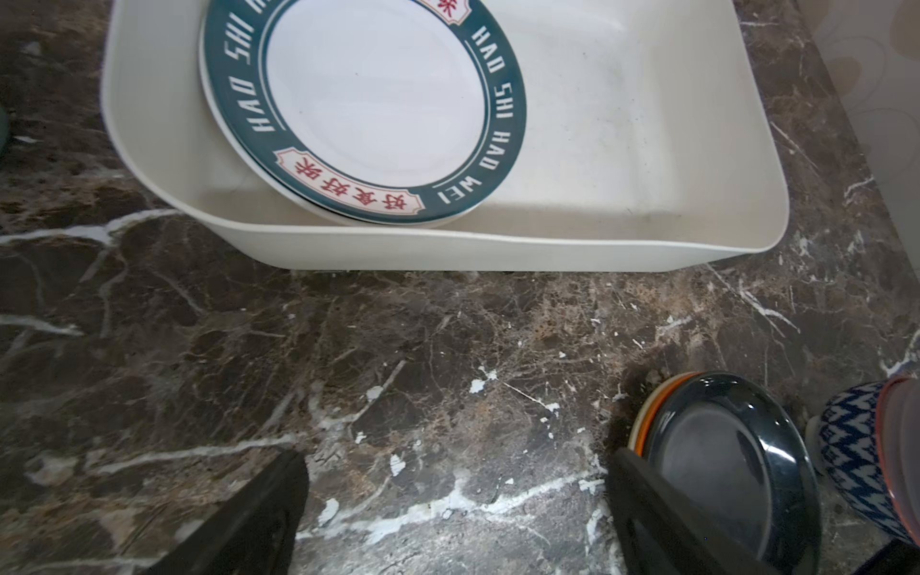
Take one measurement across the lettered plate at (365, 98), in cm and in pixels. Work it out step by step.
Actual size ≈ 17.5 cm
Opposite edges: (213, 112), (525, 112)
Apparent size = 525 − 213 = 312 px
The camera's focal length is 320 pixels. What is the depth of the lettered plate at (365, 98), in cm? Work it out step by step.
Distance = focal length × actual size / apparent size = 320 × 17.5 / 312 = 17.9 cm
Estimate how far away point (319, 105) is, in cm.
18.4
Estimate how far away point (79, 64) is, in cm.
17.6
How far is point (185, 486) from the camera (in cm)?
15.4
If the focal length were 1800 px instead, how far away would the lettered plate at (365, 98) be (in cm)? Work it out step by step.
Distance = focal length × actual size / apparent size = 1800 × 17.5 / 312 = 101.0 cm
